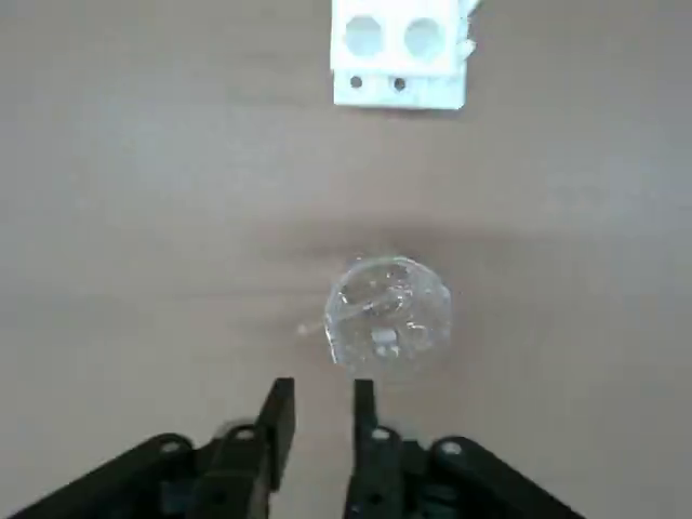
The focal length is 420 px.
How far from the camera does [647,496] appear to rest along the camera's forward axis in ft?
1.29

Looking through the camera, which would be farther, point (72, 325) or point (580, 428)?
point (580, 428)

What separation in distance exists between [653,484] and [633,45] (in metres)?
0.39

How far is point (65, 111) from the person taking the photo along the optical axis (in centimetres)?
32.5

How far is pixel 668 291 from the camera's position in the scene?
14.14 inches

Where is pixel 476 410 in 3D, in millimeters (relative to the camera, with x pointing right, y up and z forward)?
(115, -130, 374)

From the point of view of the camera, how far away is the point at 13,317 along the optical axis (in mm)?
351

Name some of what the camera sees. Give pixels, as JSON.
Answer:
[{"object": "larger glass vessel", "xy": [386, 308]}]

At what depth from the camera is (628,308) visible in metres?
0.36

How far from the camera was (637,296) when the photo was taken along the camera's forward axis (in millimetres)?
359

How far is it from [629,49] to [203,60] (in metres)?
0.33

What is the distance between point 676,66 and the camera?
0.33 meters

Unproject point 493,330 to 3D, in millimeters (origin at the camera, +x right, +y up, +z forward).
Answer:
(126, -56, 361)

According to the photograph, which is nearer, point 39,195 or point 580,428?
point 39,195

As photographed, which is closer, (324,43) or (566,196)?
(324,43)

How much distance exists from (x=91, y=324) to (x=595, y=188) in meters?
0.44

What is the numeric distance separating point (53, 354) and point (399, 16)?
37.6 cm

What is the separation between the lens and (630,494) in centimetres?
39.1
